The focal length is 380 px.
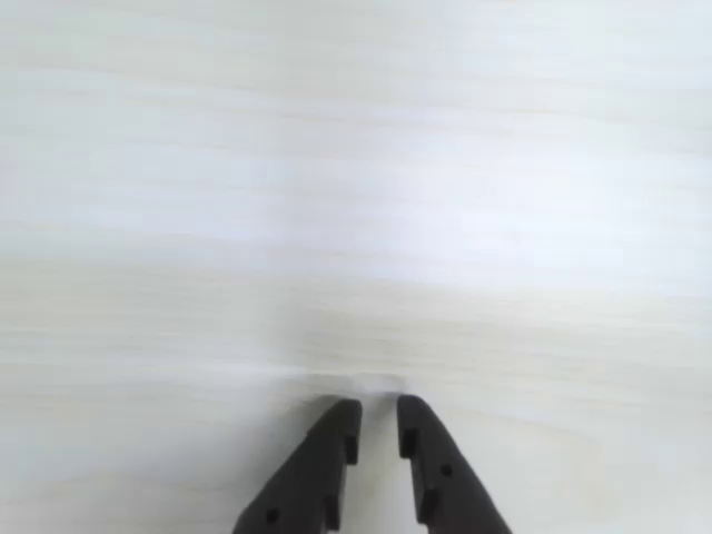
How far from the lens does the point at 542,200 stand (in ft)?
0.413

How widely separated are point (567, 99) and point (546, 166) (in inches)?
0.89

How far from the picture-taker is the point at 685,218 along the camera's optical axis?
12.7cm

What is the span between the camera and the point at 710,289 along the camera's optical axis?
0.420ft

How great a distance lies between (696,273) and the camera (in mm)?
128

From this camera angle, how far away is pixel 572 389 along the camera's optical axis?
0.418 ft

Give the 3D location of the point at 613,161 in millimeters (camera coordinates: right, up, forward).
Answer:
(94, 42, 125)

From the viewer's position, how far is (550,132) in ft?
0.410

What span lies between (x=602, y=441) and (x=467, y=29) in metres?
0.142

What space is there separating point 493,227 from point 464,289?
0.022 meters

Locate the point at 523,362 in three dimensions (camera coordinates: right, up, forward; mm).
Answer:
(65, -23, 127)

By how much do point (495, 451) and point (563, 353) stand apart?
0.128 ft

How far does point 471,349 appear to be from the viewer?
0.414ft

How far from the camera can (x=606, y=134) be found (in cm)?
12.5

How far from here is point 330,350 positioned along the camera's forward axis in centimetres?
12.5

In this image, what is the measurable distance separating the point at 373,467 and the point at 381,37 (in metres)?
0.139

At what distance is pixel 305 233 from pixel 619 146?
10.6 centimetres

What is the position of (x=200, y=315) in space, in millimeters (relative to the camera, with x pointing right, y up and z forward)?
(-40, -7, 125)
